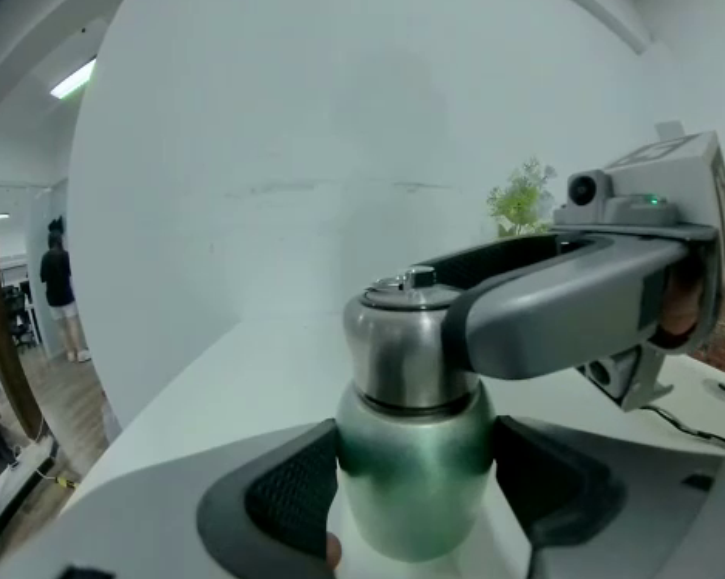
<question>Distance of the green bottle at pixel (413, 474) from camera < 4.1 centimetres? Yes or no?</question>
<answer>No.</answer>
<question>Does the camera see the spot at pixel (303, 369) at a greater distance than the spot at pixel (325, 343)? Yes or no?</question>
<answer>No.</answer>
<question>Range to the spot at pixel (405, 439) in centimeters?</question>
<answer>7.6</answer>
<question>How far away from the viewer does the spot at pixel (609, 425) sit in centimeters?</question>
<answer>13.8</answer>
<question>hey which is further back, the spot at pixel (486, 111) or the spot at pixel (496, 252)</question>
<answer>spot at pixel (486, 111)</answer>
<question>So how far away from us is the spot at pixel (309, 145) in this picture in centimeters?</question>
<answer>46.5</answer>
